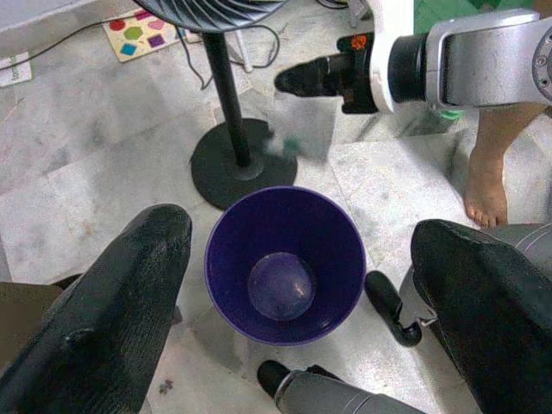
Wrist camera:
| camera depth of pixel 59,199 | 35.7 inches |
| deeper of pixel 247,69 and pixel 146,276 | pixel 247,69 |
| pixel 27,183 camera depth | 36.2 inches |
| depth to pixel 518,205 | 36.0 inches |
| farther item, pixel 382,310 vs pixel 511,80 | pixel 382,310 |
